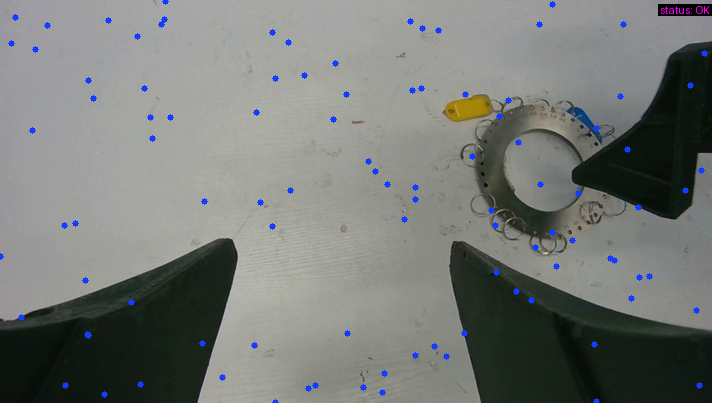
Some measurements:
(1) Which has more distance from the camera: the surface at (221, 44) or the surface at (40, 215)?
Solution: surface at (221, 44)
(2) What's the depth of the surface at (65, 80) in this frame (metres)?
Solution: 0.362
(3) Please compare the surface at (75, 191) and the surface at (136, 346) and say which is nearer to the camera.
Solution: surface at (136, 346)
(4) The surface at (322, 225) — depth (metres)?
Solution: 0.342
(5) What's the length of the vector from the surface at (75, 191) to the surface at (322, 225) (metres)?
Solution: 0.234
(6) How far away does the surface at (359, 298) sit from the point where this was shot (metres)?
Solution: 0.328
